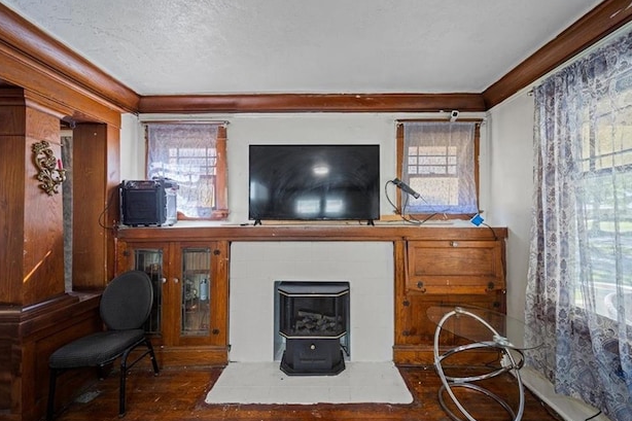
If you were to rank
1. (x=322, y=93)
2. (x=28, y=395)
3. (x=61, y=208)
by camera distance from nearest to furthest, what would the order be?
1. (x=28, y=395)
2. (x=61, y=208)
3. (x=322, y=93)

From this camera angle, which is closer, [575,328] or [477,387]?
[575,328]

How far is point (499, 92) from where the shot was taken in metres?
2.50

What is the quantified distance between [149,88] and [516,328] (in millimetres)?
3471

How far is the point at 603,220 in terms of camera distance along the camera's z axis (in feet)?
5.32

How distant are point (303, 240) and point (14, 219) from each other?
1.91 metres

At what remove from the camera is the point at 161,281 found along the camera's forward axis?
8.52ft

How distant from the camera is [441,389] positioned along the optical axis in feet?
7.11

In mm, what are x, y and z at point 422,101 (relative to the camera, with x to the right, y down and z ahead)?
(975, -998, 2740)

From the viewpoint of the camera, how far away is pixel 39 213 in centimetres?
199

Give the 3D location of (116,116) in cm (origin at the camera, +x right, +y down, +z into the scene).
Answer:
(-176, -83, 267)

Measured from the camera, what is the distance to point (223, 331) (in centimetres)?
259

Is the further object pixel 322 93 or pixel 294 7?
pixel 322 93

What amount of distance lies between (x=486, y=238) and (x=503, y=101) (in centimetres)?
118

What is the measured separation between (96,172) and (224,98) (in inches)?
49.1

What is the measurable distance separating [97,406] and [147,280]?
0.86 metres

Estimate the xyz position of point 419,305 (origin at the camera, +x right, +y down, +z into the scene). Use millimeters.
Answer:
(890, 813, 2578)

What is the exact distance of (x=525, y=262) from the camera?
2.33 meters

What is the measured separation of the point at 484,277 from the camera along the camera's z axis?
2.47 meters

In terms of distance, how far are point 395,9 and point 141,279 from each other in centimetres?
255

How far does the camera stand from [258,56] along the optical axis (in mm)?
2053

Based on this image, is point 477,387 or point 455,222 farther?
point 455,222

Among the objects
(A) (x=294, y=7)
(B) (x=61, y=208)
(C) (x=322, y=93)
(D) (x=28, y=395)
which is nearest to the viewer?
(A) (x=294, y=7)
